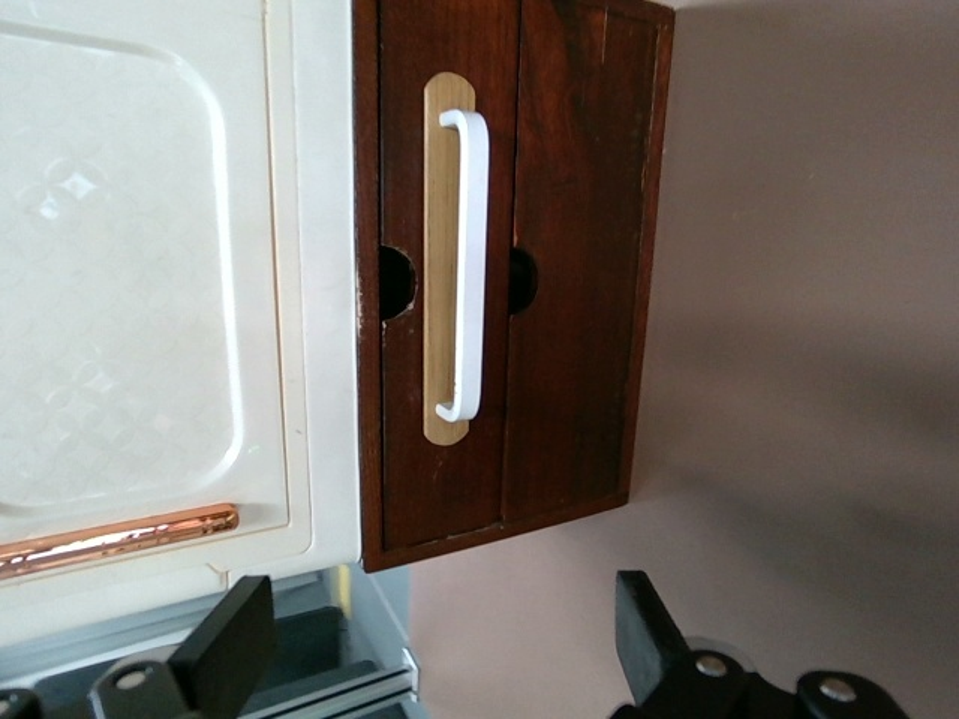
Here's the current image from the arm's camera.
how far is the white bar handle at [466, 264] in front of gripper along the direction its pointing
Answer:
~152 millimetres
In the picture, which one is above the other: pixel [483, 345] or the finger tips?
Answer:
Pixel [483, 345]
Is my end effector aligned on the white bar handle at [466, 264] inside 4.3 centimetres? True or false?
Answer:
False
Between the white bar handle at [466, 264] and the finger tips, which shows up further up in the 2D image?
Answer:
The white bar handle at [466, 264]
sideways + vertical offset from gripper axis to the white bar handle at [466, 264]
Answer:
Right by 4 millimetres, up by 82 millimetres
